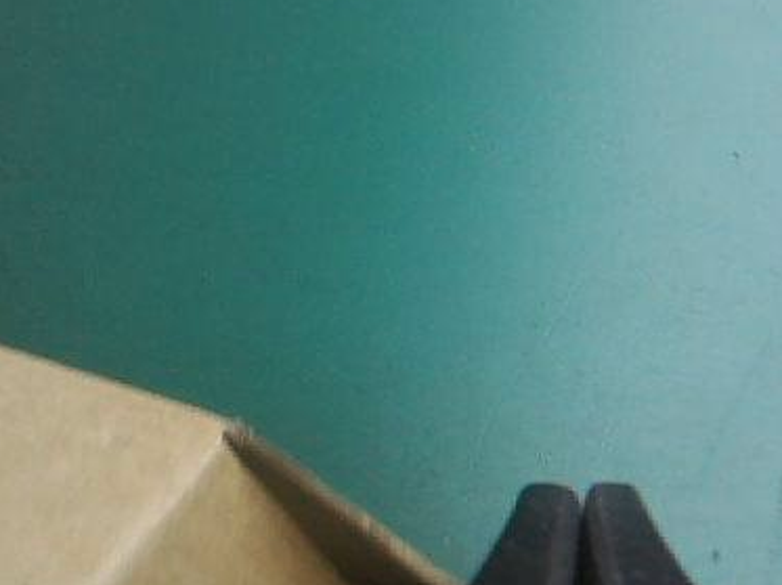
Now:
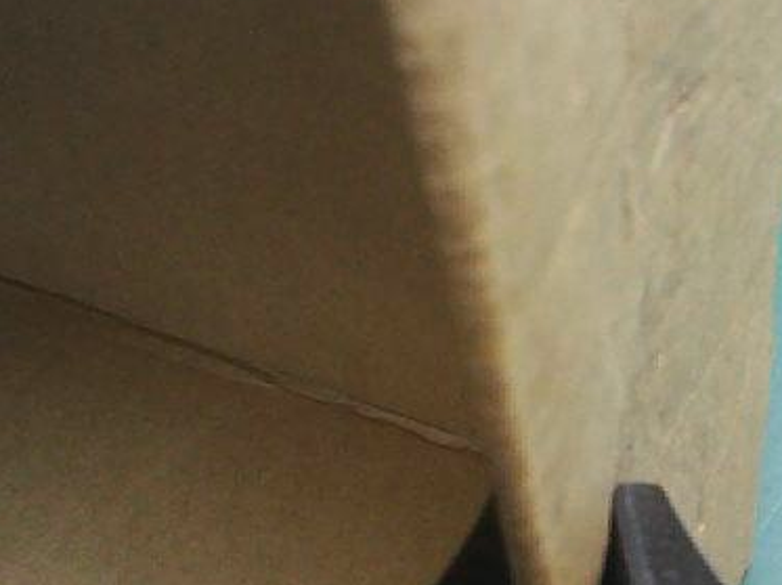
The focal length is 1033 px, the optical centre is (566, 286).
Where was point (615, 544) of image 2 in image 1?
on the gripper
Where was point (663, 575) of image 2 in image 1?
on the gripper
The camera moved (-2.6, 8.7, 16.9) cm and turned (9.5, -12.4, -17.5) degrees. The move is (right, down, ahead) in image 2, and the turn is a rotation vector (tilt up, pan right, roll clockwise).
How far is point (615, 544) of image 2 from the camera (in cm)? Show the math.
Same point in image 1: it moves with the camera, so can't triangulate
Depth by eye ~ 10.3 cm
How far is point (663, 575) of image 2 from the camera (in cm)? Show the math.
Same point in image 1: it moves with the camera, so can't triangulate
Depth by eye ~ 9.5 cm
